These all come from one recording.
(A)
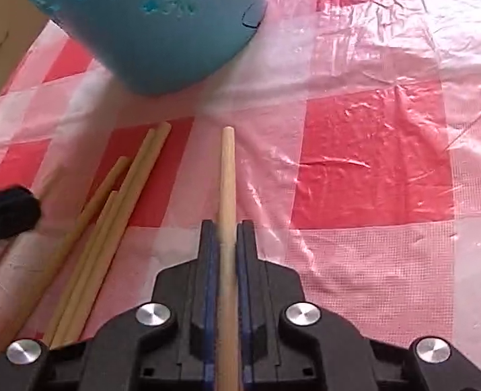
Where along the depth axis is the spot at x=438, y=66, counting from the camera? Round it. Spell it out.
Fourteen centimetres

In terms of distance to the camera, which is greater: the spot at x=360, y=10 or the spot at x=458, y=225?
The spot at x=360, y=10

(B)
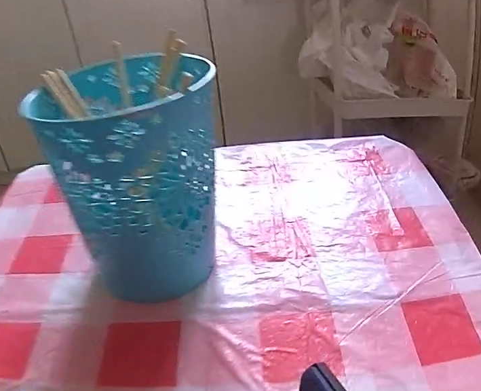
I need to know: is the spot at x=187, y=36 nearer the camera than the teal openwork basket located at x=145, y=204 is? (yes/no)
No

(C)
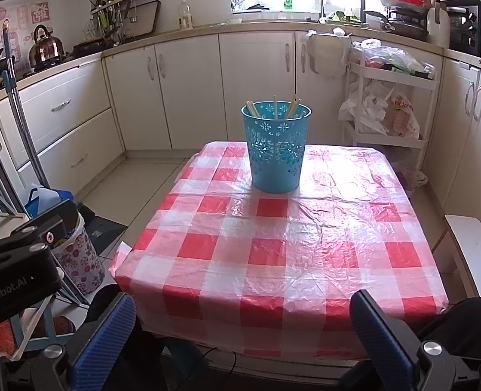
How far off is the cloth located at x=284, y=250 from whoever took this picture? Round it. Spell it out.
Forty centimetres

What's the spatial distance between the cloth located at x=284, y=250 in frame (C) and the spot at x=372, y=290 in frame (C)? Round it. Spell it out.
Fifteen centimetres

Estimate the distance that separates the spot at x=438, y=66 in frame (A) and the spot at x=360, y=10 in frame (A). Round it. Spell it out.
Five centimetres

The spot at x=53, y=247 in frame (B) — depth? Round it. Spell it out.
Thirty-seven centimetres

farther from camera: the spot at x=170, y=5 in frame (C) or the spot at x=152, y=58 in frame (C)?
The spot at x=170, y=5 in frame (C)

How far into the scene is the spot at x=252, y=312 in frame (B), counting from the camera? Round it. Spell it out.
Thirty centimetres

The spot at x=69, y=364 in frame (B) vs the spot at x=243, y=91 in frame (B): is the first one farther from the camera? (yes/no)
No

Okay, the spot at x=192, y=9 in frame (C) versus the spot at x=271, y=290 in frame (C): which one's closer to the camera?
The spot at x=271, y=290 in frame (C)

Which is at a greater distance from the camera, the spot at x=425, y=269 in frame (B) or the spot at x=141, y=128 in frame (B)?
The spot at x=425, y=269 in frame (B)

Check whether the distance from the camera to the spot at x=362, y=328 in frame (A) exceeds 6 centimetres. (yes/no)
Yes

